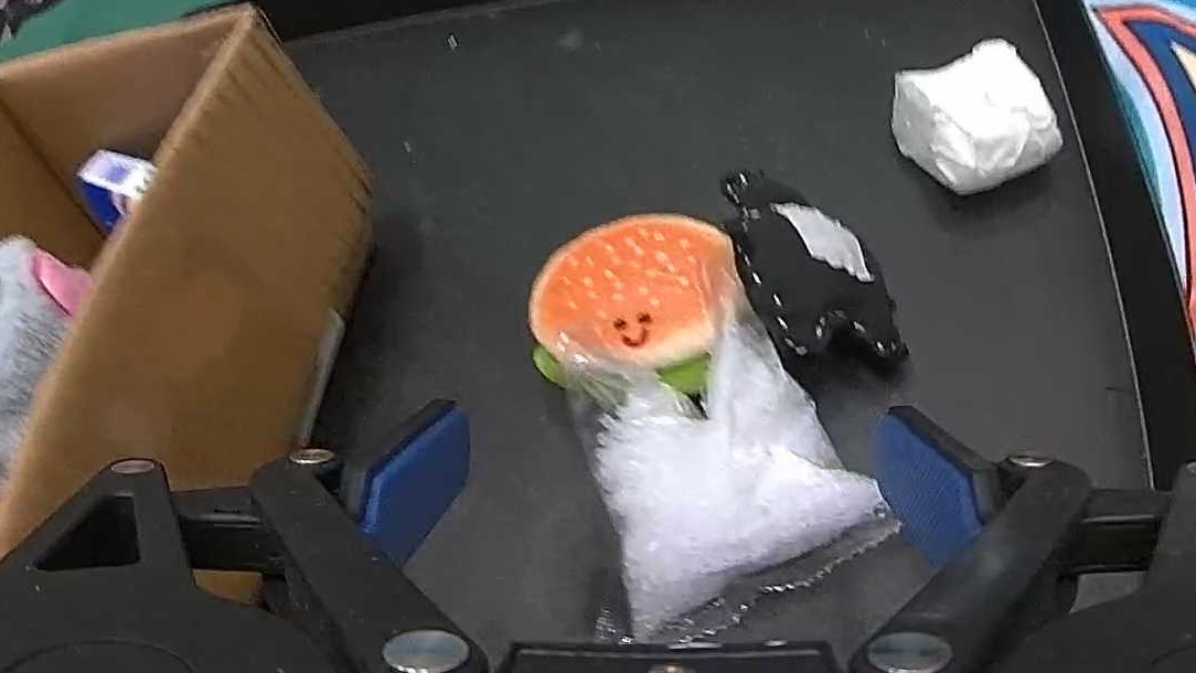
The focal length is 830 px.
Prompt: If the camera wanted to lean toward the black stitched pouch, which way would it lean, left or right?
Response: right

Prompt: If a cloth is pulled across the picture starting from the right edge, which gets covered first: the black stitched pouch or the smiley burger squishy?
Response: the black stitched pouch

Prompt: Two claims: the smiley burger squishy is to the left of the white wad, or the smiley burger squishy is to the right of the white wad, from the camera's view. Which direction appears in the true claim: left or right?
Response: left

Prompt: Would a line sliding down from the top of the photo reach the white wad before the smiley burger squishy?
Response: yes

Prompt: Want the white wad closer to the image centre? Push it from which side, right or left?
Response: right

